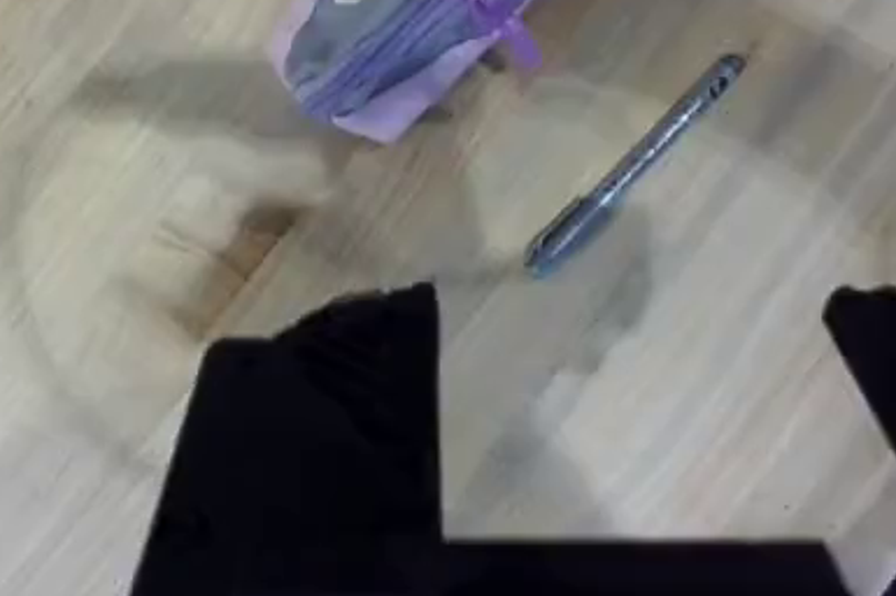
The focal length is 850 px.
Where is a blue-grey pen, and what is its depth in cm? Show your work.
Position in the image: (580, 222)
Edge pixels: (530, 272), (744, 58)
Apparent size = sqrt((744 - 530)^2 + (272 - 58)^2) = 303 px
True size: about 14.4 cm
Distance = focal length * true size / apparent size = 850 * 14.4 / 303 = 40.4 cm
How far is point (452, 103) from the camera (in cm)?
38.5
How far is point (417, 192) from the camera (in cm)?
38.6
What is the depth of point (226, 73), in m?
0.367
